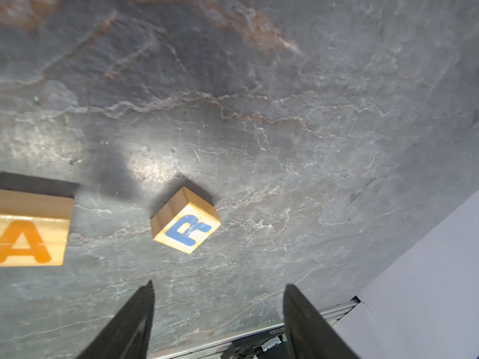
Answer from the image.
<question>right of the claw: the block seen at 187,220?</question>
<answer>no</answer>
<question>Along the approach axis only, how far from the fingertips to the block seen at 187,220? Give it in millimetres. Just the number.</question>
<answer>30</answer>
